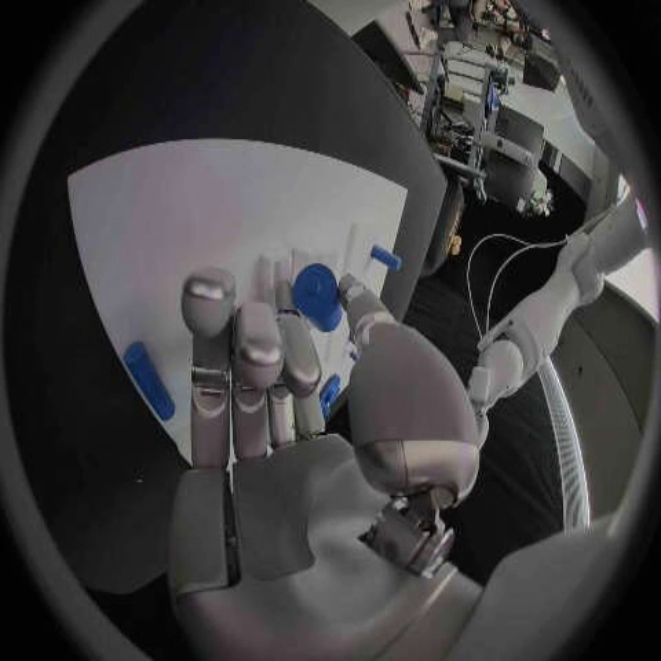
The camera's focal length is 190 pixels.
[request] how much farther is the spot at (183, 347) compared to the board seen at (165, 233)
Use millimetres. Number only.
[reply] 35
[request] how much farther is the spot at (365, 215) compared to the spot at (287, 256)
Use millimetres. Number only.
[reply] 59
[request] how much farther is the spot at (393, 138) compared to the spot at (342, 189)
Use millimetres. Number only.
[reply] 27
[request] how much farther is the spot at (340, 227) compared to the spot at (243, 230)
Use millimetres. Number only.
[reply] 73
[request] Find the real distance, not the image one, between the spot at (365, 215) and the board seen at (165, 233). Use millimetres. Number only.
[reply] 201
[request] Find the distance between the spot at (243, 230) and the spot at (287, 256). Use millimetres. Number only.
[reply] 44
